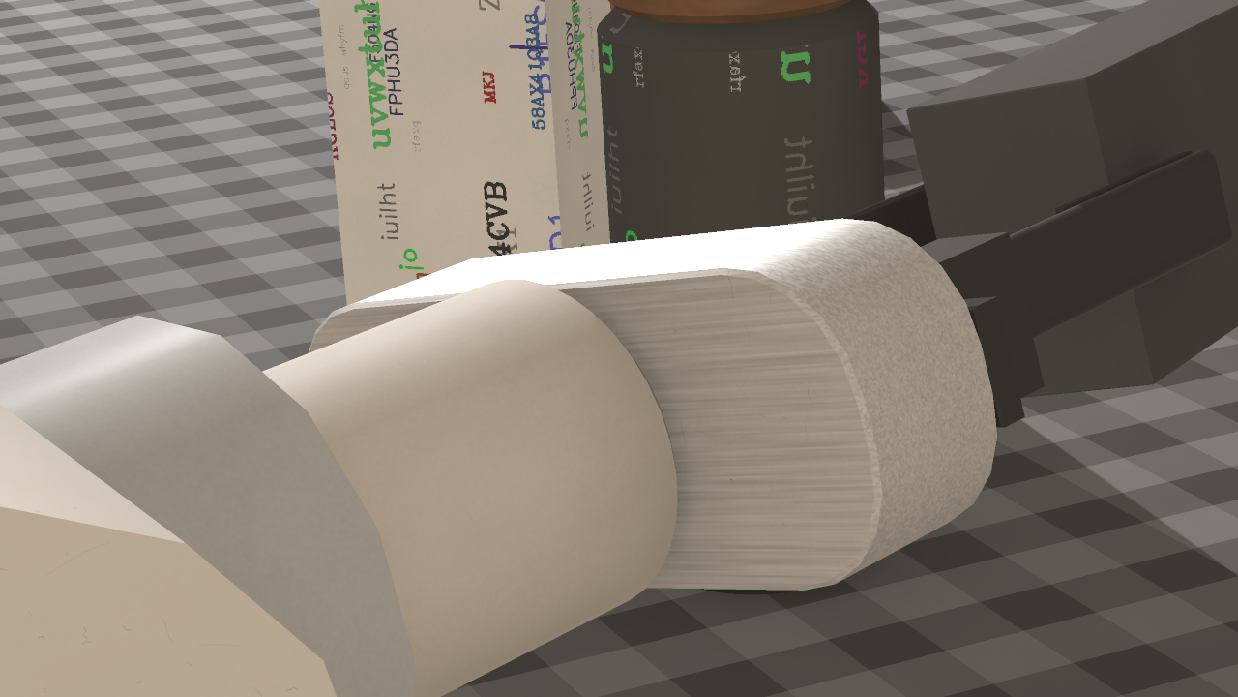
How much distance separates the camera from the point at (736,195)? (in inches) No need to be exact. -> about 24 inches
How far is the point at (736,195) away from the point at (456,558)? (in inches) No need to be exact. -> about 8 inches
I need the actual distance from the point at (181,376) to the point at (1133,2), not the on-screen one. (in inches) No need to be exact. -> about 34 inches
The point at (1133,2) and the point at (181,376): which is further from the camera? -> the point at (1133,2)
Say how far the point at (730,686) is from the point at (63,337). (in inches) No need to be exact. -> about 13 inches
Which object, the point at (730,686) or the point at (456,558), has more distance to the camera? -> the point at (730,686)
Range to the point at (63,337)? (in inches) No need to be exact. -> about 34 inches
